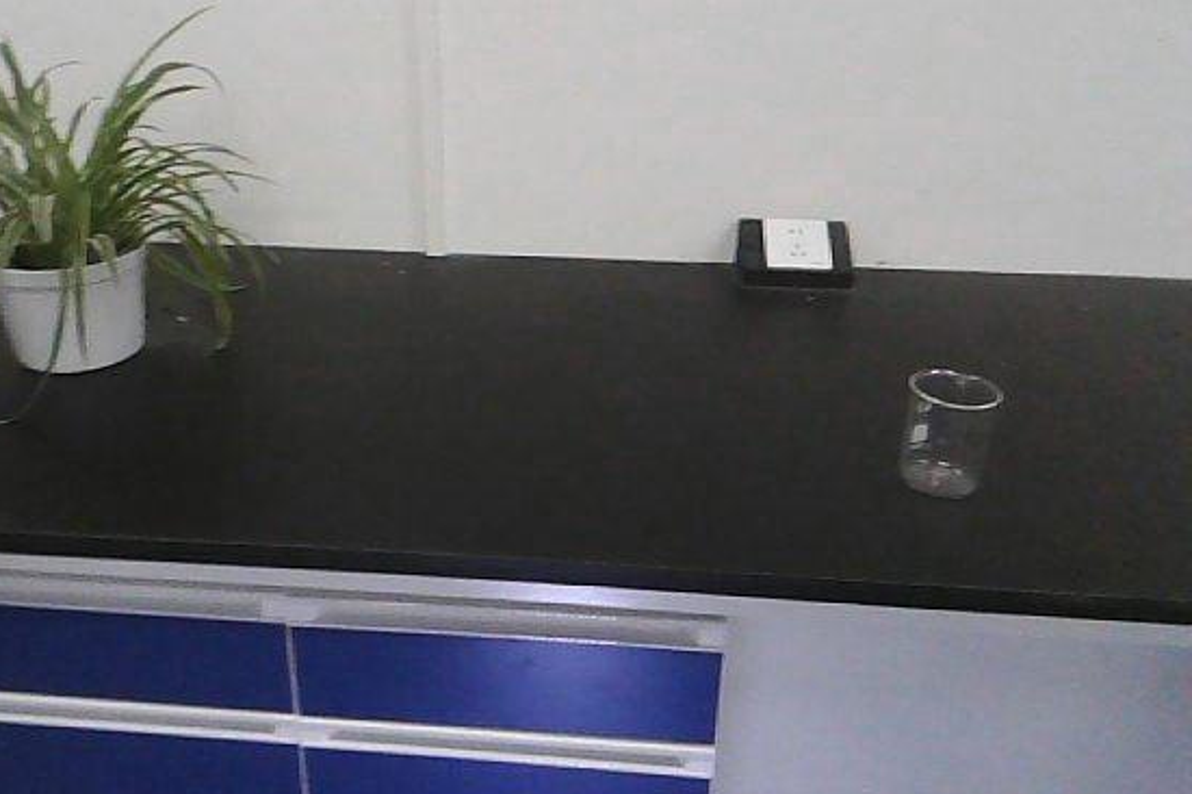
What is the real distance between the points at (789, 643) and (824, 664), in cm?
5.9
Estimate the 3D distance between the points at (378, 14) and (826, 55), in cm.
59.1
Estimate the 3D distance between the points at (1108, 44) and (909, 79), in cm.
23.8
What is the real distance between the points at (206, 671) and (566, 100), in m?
0.86
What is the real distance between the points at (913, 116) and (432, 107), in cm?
65.0
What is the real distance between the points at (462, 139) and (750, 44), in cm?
40.3
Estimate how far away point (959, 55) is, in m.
1.39
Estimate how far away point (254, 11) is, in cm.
142.7
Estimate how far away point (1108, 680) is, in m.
1.30
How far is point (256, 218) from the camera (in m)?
1.53
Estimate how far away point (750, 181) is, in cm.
146.8
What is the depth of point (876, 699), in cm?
137.5
